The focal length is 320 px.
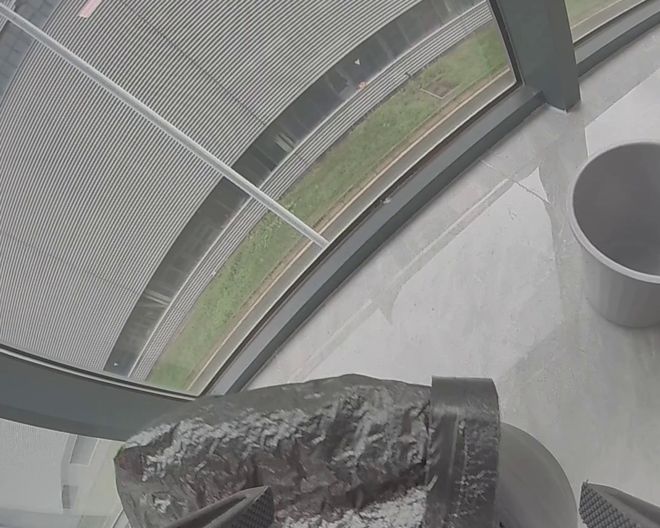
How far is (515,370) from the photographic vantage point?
1.567 ft

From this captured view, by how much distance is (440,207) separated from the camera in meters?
0.777

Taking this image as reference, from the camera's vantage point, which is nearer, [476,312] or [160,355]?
[476,312]

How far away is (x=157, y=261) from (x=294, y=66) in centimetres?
51.9

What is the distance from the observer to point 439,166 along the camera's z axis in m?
0.790

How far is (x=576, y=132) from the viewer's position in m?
0.614

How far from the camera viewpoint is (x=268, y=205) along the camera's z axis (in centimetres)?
79.6

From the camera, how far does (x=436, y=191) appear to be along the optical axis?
80.3 cm

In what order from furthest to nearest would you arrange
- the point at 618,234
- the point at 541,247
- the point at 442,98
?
the point at 442,98, the point at 541,247, the point at 618,234

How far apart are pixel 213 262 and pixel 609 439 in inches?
36.39

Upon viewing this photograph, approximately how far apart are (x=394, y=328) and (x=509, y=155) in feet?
1.713

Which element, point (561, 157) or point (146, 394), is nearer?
point (561, 157)

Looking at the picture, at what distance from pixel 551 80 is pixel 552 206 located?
36.0 cm

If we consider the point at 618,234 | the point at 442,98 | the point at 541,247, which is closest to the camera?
the point at 618,234

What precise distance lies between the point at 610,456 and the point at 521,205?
0.543 meters

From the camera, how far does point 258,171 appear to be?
744mm

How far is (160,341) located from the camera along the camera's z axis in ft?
2.917

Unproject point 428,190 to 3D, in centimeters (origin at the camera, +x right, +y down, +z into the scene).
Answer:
(24.2, -19.4, 79.7)

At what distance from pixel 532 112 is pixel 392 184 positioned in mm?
434

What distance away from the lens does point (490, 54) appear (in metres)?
0.721

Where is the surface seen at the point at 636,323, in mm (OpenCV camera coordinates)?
(483, 75, 351)

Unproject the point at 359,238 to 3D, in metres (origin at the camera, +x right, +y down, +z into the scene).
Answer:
(0.074, -0.069, 0.854)

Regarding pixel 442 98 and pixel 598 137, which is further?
pixel 442 98
